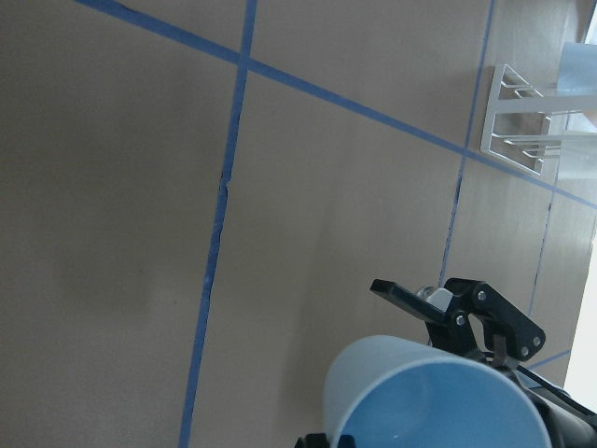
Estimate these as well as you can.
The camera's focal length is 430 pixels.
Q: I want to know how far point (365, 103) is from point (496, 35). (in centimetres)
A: approx. 31.5 cm
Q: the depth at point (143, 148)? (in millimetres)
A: approx. 312 mm
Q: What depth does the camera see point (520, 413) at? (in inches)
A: approx. 7.9 in
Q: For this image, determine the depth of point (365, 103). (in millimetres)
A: approx. 463 mm
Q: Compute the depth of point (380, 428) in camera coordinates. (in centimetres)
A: approx. 23.6 cm
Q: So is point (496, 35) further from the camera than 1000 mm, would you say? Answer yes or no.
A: no
